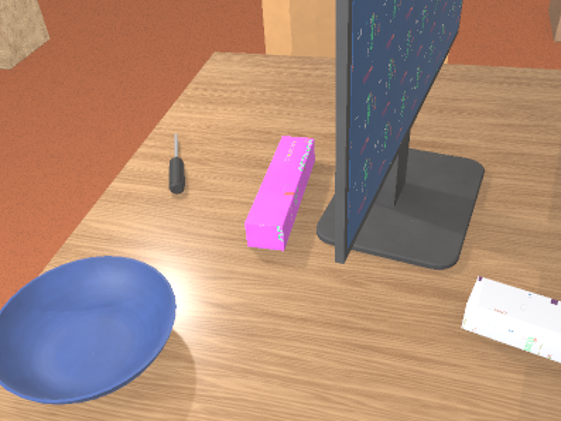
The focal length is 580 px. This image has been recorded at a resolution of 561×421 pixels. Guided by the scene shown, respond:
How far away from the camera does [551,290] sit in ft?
2.035

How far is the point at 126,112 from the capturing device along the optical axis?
272.8cm

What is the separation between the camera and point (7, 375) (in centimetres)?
53.8

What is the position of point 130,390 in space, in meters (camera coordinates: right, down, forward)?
(-0.145, 0.174, 0.552)

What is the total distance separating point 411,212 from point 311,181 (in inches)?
5.85

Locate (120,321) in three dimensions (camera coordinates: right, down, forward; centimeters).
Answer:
(-17.1, 11.9, 61.6)

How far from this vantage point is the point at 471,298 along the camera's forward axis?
568 mm

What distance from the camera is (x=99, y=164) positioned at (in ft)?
7.873

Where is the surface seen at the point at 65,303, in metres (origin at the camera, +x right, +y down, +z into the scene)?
(-0.234, 0.101, 0.626)

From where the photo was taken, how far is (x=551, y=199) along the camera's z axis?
736 mm

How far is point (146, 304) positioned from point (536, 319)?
38.9 centimetres

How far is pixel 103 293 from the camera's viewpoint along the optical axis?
2.086 feet

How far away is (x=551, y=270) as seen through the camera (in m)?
0.643

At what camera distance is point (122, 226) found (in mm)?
746
